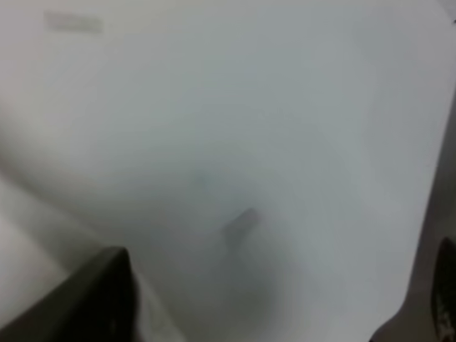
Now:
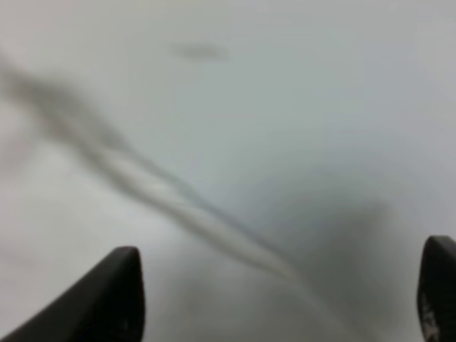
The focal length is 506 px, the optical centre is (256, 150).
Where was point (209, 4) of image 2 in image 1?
out of view
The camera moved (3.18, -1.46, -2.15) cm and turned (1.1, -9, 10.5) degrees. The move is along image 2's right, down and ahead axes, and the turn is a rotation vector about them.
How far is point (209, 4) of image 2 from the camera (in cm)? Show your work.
Match in image 1: out of view, so can't triangulate
Depth ≈ 23.1 cm
